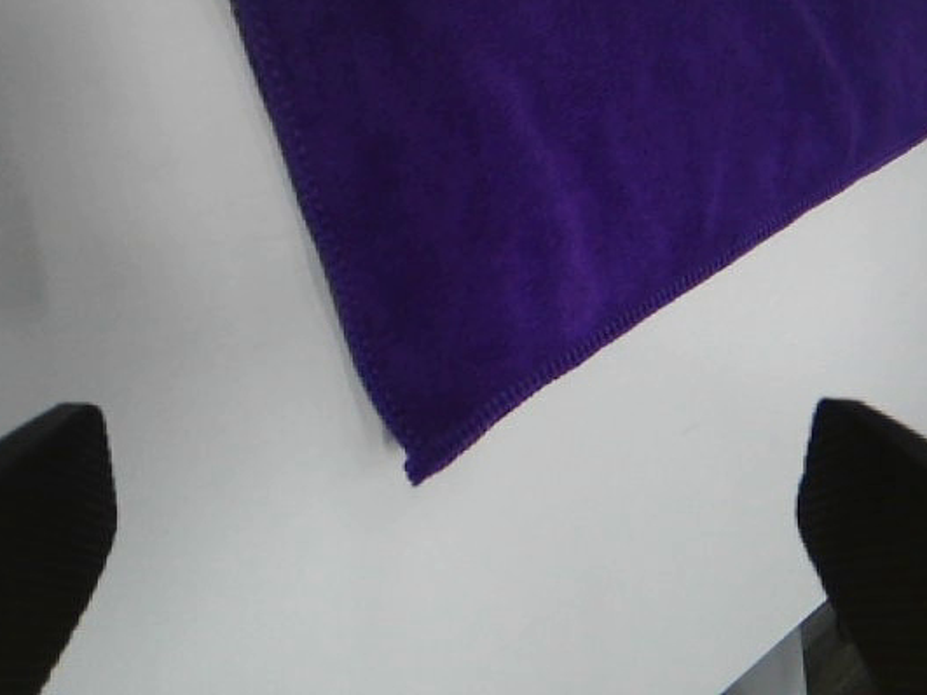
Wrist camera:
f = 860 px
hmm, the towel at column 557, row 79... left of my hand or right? Right.
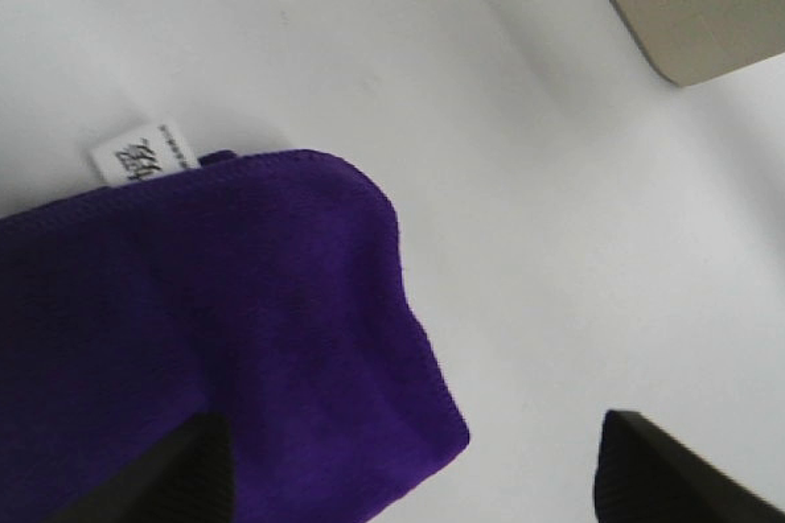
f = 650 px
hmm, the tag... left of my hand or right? Left.
